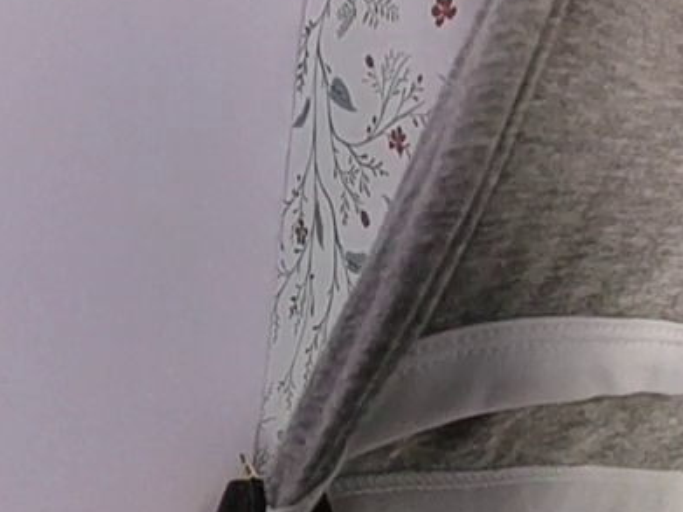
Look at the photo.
The point at column 30, row 39 is farther from the camera than the point at column 318, row 493 by 0.203 m.
The nearer to the camera, of the point at column 243, row 422 and the point at column 243, row 41, is the point at column 243, row 41.
The z-distance from the camera to the point at column 11, row 112 is 0.297 m.
The camera sees the point at column 287, row 222 at a depth of 0.401 m.
The camera is separated from the point at column 264, row 285 by 0.416 m.
From the point at column 287, row 222 to the point at column 318, row 493 it is 0.320 m.
The real-world distance between the point at column 243, row 41 and the point at column 264, row 285 is approximately 0.168 m.
